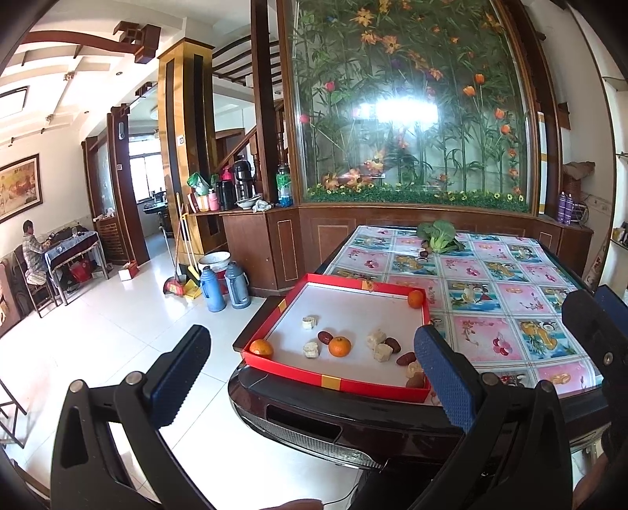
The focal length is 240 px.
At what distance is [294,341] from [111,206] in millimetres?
4135

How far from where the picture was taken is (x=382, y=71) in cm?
122.5

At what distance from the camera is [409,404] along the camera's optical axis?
0.800ft

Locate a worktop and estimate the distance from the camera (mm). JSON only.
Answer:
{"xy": [510, 275], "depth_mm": 499}

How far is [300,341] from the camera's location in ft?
1.227

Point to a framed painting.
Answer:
[18,188]

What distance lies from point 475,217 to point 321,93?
1.353 m

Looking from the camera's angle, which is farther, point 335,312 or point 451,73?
point 451,73

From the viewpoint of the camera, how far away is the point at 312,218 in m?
1.726

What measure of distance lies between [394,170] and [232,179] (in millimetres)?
1306

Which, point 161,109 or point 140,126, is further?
point 140,126

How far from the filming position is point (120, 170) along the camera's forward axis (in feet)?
8.142

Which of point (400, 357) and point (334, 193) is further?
point (334, 193)

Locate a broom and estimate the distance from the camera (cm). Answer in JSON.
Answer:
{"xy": [174, 286], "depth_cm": 209.4}

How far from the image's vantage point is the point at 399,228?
0.935 meters

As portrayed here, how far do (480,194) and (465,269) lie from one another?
3.834 ft

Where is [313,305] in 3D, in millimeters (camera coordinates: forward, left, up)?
(471, -4, -91)

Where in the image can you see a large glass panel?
(412,106)

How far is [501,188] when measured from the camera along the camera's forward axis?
126.3 centimetres

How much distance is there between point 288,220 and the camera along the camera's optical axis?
1.739 m

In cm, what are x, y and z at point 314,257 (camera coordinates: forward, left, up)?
(184.1, -2.7, 0.9)
